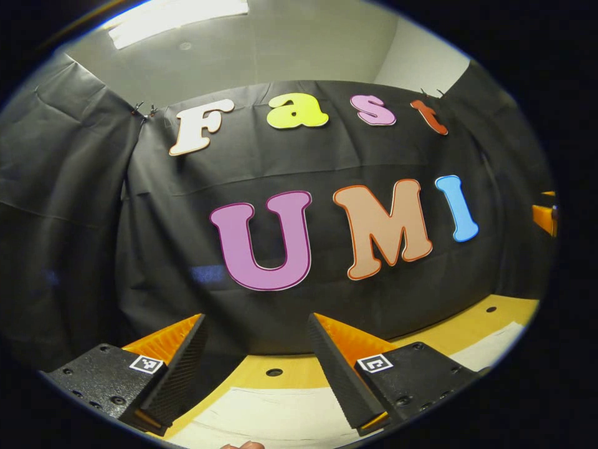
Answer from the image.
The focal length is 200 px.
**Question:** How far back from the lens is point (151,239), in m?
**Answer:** 0.495 meters

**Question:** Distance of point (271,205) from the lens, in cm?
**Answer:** 52.1 centimeters

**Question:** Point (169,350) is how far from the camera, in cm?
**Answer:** 6.7 centimeters

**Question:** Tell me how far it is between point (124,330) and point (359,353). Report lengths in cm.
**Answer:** 78.3 centimeters

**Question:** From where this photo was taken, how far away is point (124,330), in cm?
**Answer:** 39.4 centimeters

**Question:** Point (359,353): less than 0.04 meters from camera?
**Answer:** no

